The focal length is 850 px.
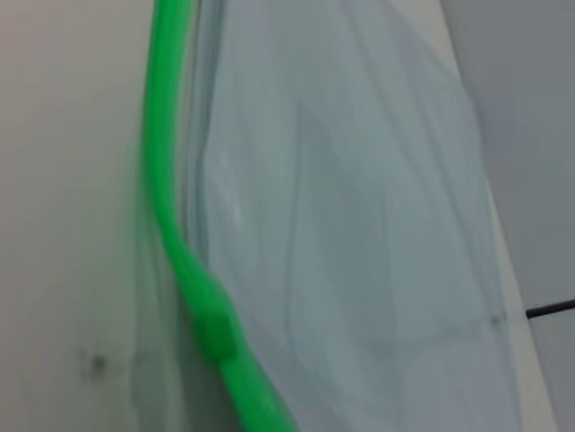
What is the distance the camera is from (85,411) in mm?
196

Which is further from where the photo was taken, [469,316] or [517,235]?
[517,235]

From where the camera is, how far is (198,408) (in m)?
0.227

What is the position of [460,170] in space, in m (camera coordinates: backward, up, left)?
(-0.442, 0.023, -0.088)

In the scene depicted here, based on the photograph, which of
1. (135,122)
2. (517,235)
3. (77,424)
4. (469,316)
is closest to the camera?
(77,424)

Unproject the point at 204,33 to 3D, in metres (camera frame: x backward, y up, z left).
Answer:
(-0.279, 0.060, 0.027)

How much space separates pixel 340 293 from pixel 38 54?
0.447 feet

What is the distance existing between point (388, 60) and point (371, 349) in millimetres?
151

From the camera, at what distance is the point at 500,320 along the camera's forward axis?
426 mm

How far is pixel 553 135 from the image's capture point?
45.9 cm

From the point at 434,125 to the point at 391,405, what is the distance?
16.6 centimetres

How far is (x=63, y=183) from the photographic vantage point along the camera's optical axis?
210 mm

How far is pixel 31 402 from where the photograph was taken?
7.27 inches

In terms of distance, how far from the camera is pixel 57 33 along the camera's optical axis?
8.82 inches

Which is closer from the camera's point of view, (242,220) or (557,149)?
(242,220)

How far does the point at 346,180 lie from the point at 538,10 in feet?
0.644

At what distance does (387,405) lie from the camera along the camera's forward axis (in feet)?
1.002
